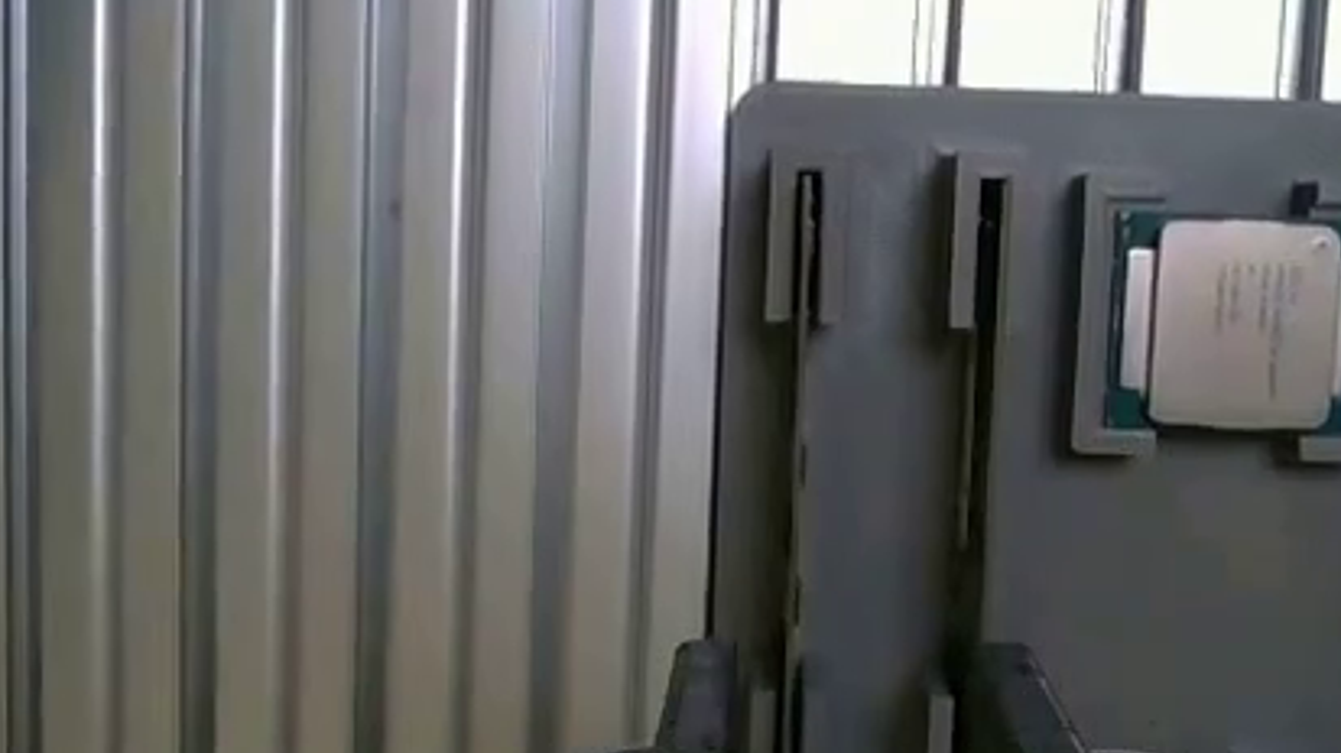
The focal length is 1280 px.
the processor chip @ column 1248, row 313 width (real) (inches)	1.5
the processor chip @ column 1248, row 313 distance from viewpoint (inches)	10.2
